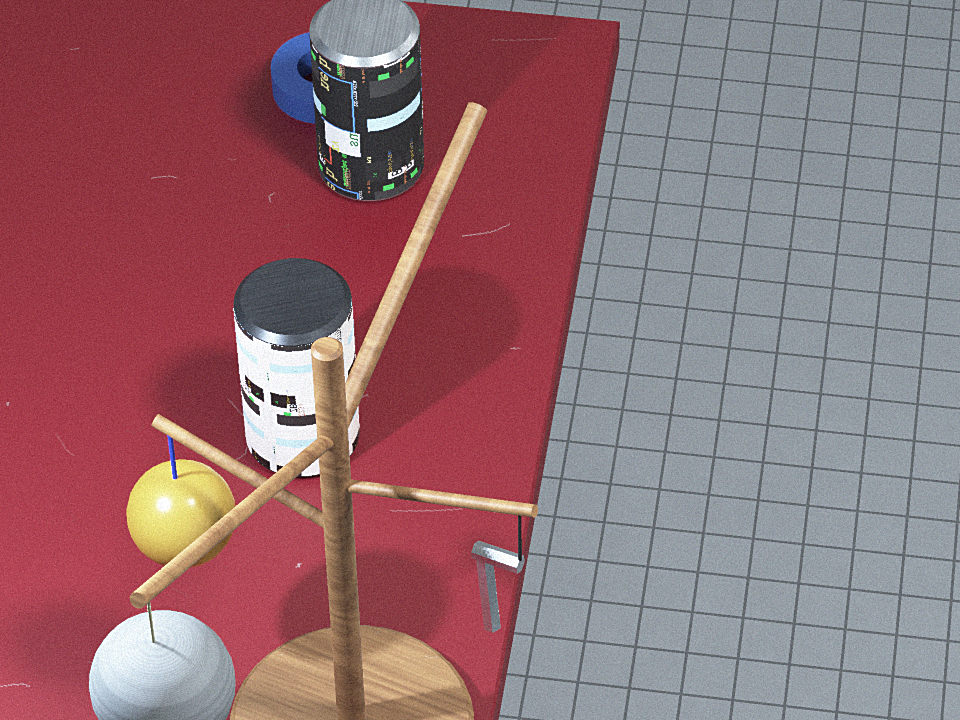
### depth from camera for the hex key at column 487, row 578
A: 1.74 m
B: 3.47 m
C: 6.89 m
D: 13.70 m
A

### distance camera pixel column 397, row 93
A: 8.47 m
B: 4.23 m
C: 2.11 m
C

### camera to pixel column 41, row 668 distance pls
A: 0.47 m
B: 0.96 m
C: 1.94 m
C

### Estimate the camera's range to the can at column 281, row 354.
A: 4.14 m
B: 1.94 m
B

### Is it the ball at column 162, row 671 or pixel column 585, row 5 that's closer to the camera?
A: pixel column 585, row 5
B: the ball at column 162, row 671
B

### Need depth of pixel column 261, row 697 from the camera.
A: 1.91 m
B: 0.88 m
A

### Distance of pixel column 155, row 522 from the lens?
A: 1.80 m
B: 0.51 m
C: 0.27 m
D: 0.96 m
A

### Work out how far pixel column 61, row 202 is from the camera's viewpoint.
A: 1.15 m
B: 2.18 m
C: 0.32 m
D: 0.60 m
B

